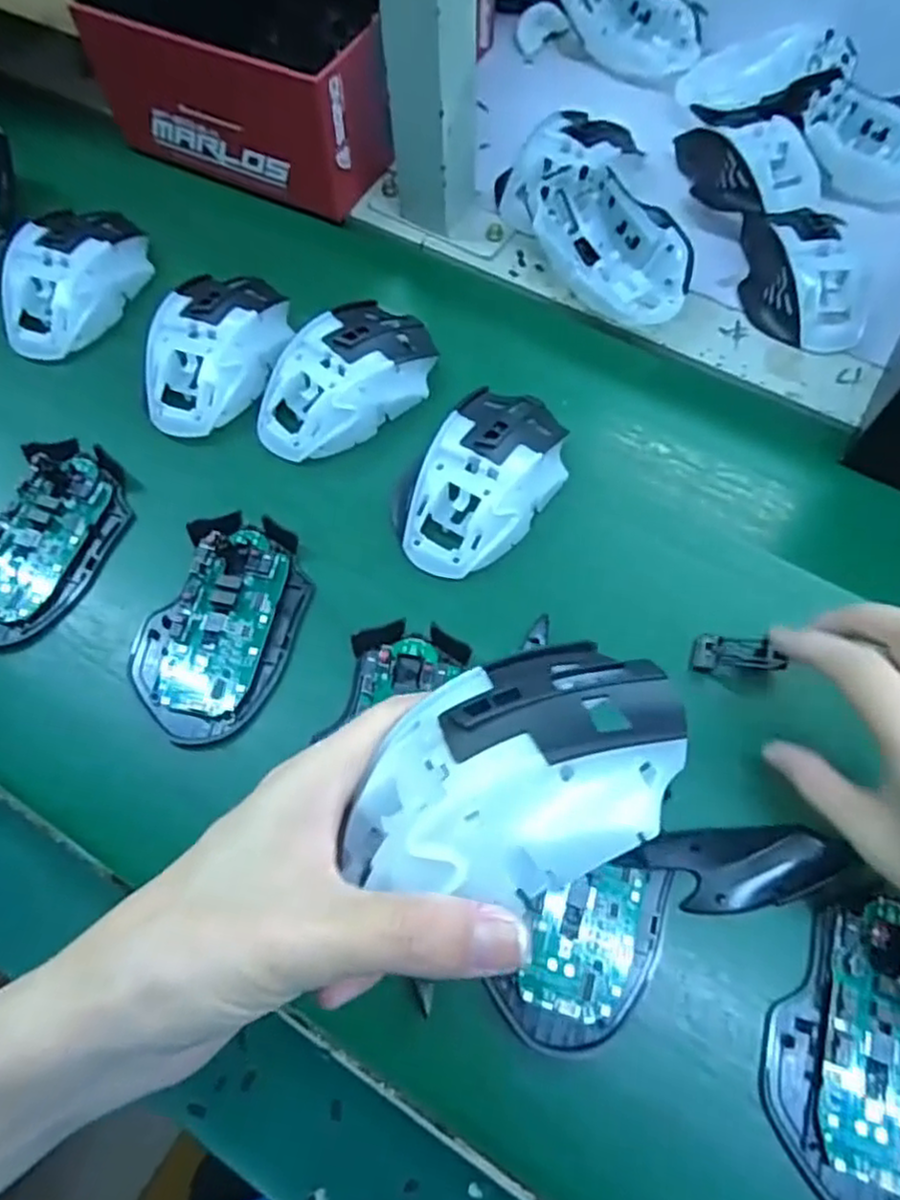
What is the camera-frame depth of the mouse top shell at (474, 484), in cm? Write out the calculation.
Edges: (541, 401), (416, 567)
Actual size across the view ~ 11.0 cm
Size in pixels = sqrt((541 - 416)**2 + (567 - 401)**2) = 208 px
Focal length ~ 710 px
Depth = focal length * actual size / size in pixels = 710 * 11.0 / 208 = 37.5 cm
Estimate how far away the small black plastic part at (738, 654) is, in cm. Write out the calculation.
Edges: (690, 657), (786, 658)
Actual size across the view ~ 4.7 cm
Size in pixels = sqrt((786 - 690)**2 + (658 - 657)**2) = 96 px
Depth = focal length * actual size / size in pixels = 710 * 4.7 / 96 = 34.8 cm
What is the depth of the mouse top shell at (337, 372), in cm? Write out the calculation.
Edges: (258, 439), (422, 322)
Actual size across the view ~ 11.5 cm
Size in pixels = sqrt((422 - 258)**2 + (439 - 322)**2) = 201 px
Depth = focal length * actual size / size in pixels = 710 * 11.5 / 201 = 40.6 cm
